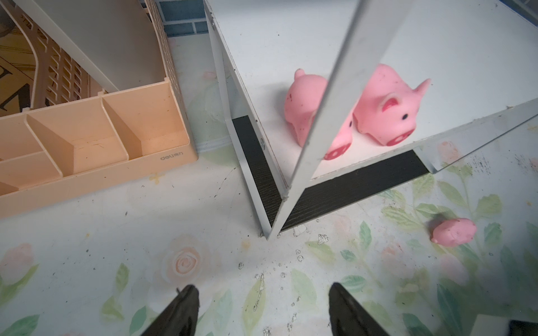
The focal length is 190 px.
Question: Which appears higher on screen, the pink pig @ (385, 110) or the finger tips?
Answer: The pink pig @ (385, 110).

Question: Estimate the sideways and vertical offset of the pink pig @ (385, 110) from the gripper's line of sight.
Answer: Right by 6.6 cm and up by 7.4 cm.

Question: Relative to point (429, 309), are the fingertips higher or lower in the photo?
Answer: Higher.

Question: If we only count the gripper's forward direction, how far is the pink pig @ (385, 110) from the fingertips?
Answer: 4.4 cm.

